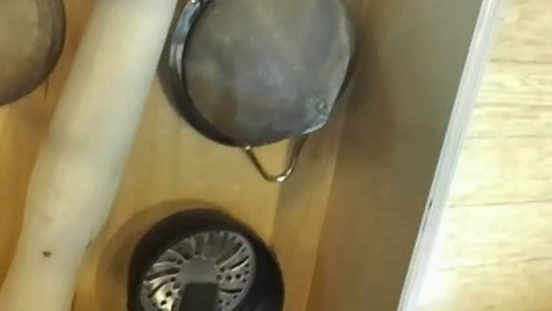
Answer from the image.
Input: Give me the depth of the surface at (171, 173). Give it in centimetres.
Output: The surface at (171, 173) sits 38.4 centimetres from the camera.
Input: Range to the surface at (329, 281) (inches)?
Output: The surface at (329, 281) appears at a camera distance of 17.2 inches.
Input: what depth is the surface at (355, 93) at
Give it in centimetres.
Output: Seen from the camera, the surface at (355, 93) lies at a depth of 40.4 centimetres.
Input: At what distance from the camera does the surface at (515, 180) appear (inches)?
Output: In camera coordinates, the surface at (515, 180) has a depth of 53.7 inches.
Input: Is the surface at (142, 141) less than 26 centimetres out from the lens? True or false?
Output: False.
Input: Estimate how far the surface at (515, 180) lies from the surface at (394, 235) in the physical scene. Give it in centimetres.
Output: The distance of the surface at (394, 235) from the surface at (515, 180) is about 106.2 centimetres.
